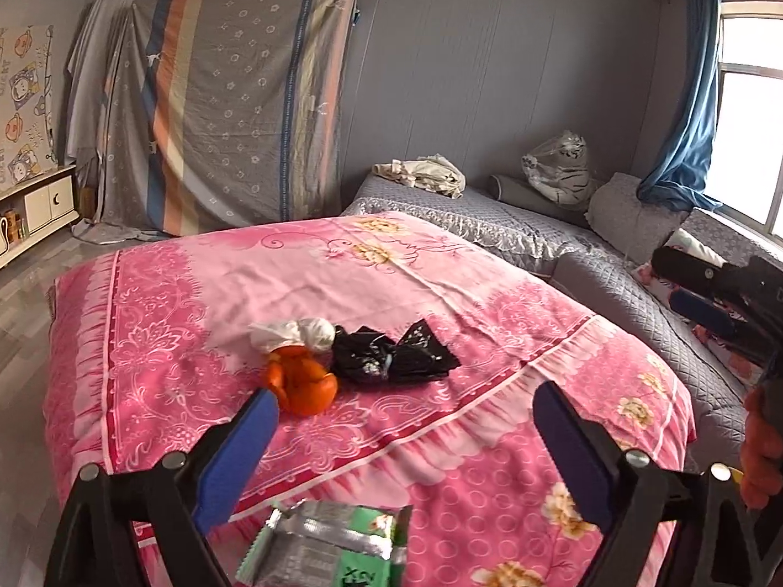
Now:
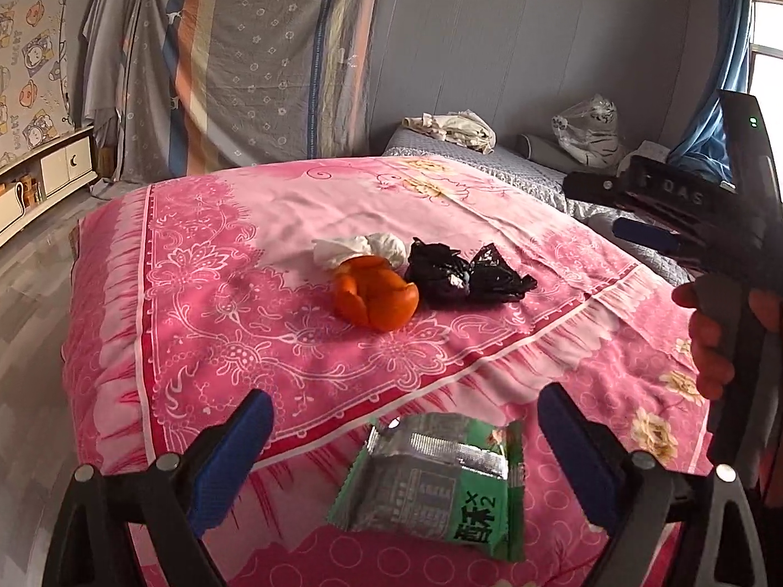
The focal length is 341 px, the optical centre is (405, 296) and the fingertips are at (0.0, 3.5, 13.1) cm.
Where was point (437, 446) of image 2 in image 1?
[324, 529]
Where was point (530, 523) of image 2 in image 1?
out of view
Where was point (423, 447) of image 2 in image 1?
[312, 529]
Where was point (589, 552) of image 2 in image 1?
out of view
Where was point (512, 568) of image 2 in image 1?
out of view
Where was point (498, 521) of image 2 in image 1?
out of view
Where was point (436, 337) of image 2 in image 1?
[355, 420]
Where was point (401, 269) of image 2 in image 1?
[327, 355]
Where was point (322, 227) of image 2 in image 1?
[266, 305]
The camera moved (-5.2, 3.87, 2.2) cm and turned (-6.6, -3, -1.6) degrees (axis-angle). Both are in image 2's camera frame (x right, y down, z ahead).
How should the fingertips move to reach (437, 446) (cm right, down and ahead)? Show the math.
Match in image 1: (324, 529)
Lens distortion: too large to triangulate
Depth ≈ 13.8 cm
Right of the camera ≈ 1.4 cm
Down from the camera ≈ 6.5 cm
Offset = (right, down, depth) − fingertips = (1.4, 6.5, 13.8) − (0.0, 3.5, 13.1) = (1.4, 3.0, 0.7) cm
Would the fingertips close on that exact spot? no
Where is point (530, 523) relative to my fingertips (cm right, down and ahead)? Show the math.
Match in image 1: out of view, so can't triangulate
Depth ≈ 13.2 cm
Right of the camera ≈ 6.2 cm
Down from the camera ≈ 11.2 cm
Offset = (right, down, depth) − fingertips = (6.2, 11.2, 13.2) − (0.0, 3.5, 13.1) = (6.2, 7.7, 0.1) cm
Would the fingertips close on that exact spot? no
